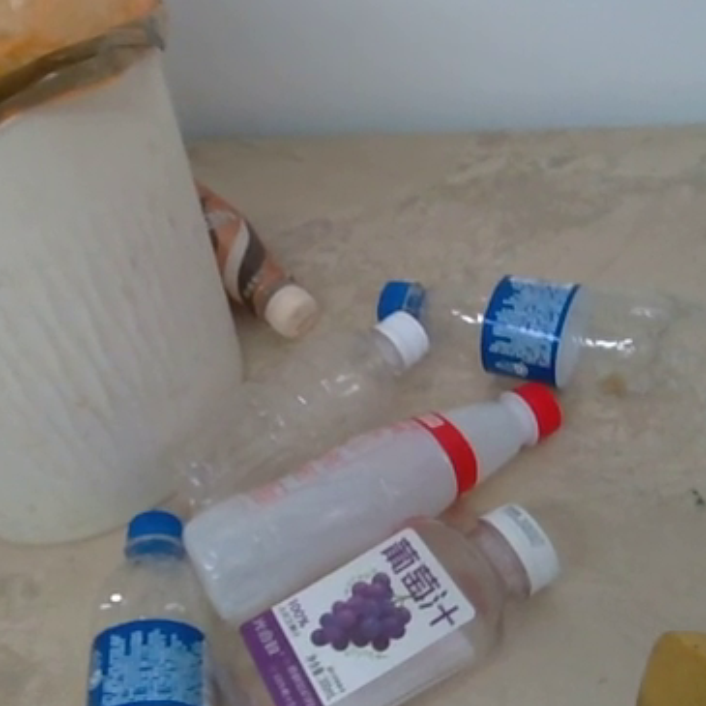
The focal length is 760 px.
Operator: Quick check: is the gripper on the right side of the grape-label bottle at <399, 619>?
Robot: No.
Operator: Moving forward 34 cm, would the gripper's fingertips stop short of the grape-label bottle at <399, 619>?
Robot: No.
